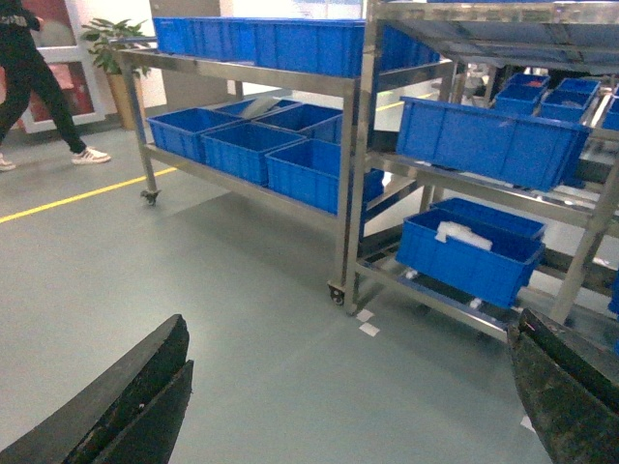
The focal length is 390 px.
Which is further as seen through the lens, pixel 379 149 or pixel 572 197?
pixel 379 149

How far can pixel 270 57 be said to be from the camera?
1.42 m

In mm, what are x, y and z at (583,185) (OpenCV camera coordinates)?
(736, -154, 1079)

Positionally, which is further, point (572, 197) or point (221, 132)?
point (221, 132)

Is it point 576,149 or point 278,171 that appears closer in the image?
point 576,149

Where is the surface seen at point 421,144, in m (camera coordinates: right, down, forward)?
(0.304, -0.285, 1.156)

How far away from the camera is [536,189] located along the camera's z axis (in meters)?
1.03

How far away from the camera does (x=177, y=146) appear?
2.07m

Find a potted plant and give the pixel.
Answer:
(110, 60)

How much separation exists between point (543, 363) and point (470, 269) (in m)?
1.26

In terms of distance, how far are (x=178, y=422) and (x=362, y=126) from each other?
46.33 inches

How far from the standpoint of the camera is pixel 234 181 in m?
1.80

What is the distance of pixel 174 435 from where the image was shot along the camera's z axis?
9.6 cm

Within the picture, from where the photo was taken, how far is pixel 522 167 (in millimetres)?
998

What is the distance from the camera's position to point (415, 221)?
1455 millimetres

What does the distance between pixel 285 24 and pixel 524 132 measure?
84.4cm

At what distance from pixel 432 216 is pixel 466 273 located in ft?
1.15

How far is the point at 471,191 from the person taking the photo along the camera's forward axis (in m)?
1.04

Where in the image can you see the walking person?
(29, 78)
